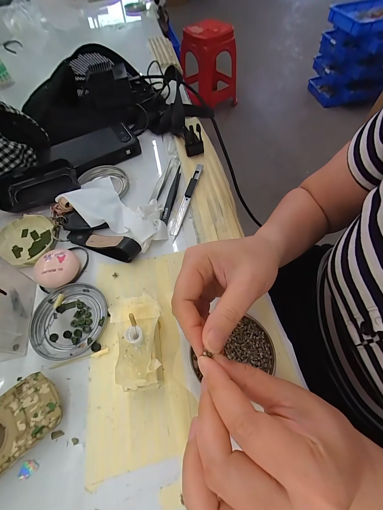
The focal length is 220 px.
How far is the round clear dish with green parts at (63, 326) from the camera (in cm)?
24.3
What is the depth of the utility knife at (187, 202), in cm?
31.9
